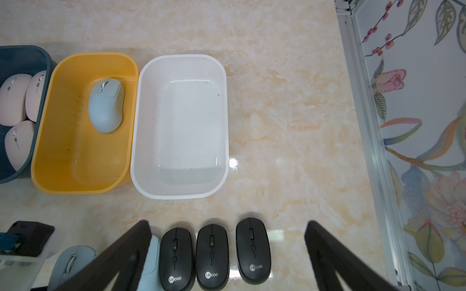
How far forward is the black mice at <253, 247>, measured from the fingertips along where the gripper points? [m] 0.109 m
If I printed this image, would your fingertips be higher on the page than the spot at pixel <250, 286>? yes
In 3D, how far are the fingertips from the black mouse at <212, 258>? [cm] 22.4 cm
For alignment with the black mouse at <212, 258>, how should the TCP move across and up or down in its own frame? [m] left by 0.027 m and down by 0.200 m
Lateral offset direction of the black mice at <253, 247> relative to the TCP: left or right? right
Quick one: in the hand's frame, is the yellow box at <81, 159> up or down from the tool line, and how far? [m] down by 0.094 m
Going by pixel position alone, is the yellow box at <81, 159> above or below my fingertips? above
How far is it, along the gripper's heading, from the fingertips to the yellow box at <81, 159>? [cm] 21.7 cm
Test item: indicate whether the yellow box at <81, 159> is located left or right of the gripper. left
